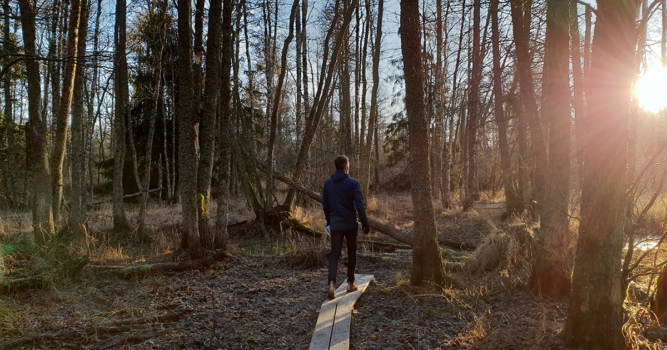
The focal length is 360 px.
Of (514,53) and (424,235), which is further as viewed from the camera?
(514,53)

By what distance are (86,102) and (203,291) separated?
13360 mm

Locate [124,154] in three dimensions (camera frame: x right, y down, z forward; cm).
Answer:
(-579, -58, 987)

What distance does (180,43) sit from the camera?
294 inches

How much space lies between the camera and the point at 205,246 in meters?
7.65

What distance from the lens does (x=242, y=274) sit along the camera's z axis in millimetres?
6918

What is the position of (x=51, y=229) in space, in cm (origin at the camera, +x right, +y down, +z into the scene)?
(-621, 119, 787)

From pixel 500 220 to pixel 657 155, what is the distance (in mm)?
9606

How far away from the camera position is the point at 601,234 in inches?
111

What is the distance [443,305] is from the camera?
16.3 ft

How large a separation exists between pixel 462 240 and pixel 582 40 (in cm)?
551

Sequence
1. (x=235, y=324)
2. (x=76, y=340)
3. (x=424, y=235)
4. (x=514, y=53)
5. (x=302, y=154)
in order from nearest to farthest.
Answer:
(x=76, y=340), (x=235, y=324), (x=424, y=235), (x=514, y=53), (x=302, y=154)

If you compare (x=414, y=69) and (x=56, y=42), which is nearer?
(x=414, y=69)

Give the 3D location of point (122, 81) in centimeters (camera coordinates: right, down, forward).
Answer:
(-588, -261, 995)

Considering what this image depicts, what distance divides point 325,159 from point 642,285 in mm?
21502

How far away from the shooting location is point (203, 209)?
24.9ft

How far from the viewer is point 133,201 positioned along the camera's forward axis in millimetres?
19391

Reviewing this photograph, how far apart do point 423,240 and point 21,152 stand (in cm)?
2115

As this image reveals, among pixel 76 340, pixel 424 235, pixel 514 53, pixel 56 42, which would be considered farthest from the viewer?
pixel 56 42

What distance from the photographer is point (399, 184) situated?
91.4ft

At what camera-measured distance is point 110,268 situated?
6.24m

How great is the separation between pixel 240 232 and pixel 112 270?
4.78 meters
